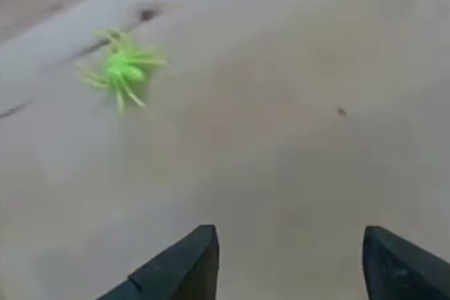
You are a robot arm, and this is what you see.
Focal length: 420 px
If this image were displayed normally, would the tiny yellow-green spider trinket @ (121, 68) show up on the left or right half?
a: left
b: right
a
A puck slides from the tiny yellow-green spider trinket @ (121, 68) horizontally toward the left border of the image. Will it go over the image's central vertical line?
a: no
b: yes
a
